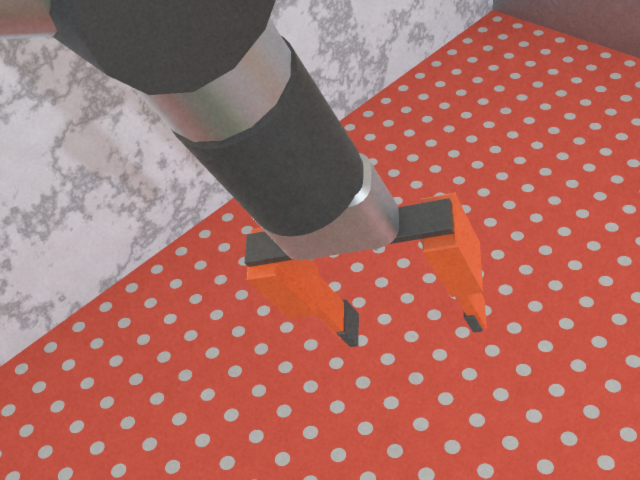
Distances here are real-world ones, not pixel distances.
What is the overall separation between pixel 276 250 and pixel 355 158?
3.37 inches

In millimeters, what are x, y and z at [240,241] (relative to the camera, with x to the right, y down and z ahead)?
(-92, 2, 935)

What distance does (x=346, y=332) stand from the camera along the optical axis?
48.9cm

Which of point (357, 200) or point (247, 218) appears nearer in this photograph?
point (357, 200)

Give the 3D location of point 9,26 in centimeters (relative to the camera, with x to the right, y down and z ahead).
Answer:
(-8.4, -5.8, 21.8)

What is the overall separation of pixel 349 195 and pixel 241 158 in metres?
0.062

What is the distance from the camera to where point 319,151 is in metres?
0.316

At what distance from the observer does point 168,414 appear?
0.777m

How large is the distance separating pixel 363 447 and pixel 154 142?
0.387 metres

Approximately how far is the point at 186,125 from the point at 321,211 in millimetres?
76

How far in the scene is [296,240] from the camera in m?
0.381

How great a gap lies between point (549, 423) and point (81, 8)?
61.7 centimetres

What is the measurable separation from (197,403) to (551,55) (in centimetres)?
69.1

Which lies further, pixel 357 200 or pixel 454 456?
pixel 454 456

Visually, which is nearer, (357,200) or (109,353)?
(357,200)

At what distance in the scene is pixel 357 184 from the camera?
0.347 meters

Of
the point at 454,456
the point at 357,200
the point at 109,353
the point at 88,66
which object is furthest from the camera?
the point at 109,353

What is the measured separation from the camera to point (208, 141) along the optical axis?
294mm

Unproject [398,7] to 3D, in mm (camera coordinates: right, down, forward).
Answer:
(103, -304, 1060)

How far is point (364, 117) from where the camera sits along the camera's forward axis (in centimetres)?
107.4

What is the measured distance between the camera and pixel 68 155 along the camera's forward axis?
0.793 metres

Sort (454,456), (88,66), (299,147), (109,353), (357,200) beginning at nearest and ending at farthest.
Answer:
(299,147)
(357,200)
(454,456)
(88,66)
(109,353)

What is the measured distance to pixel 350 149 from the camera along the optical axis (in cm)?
34.1
